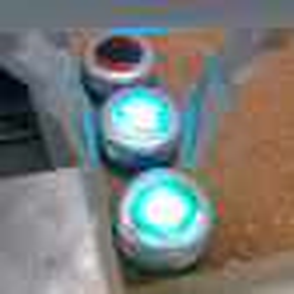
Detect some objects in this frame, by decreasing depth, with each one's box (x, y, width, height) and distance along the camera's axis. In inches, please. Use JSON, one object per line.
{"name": "black keyboard", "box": [0, 70, 38, 70], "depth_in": 66.5}
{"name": "silver metal plate", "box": [0, 168, 105, 126], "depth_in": 28.6}
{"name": "round silver button light", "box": [80, 32, 78, 73], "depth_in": 12.3}
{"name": "round silver button light", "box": [98, 88, 84, 80], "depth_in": 10.7}
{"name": "round silver button light", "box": [116, 168, 98, 102], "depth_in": 9.2}

